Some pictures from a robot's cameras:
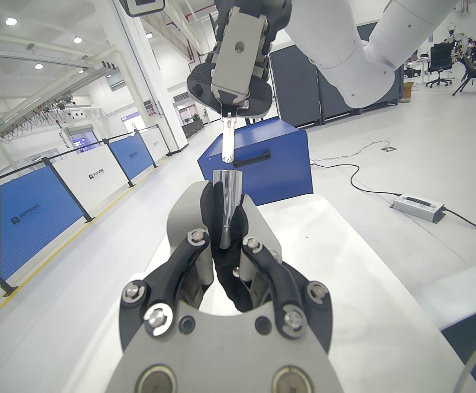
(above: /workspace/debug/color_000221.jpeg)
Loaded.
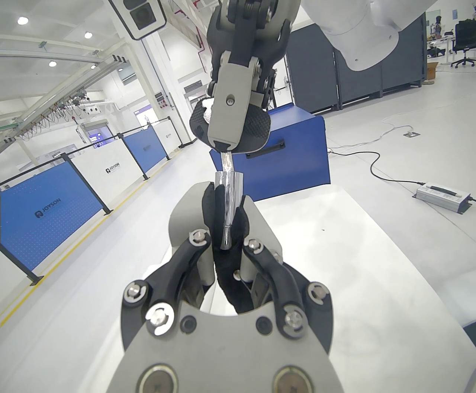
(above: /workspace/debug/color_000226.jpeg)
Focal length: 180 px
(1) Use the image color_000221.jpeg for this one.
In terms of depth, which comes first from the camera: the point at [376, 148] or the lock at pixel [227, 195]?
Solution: the lock at pixel [227, 195]
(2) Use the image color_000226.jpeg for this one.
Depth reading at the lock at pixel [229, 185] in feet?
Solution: 0.4 ft
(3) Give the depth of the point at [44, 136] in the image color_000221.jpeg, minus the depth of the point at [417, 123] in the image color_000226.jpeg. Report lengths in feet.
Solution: 7.2 ft
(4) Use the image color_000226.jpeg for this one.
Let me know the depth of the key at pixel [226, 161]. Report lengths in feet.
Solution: 0.4 ft
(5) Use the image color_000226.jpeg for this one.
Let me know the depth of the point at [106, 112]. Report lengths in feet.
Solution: 18.1 ft
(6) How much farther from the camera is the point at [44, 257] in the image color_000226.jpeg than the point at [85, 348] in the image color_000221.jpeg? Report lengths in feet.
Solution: 4.6 ft
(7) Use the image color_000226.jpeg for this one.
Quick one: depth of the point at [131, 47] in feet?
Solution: 14.6 ft
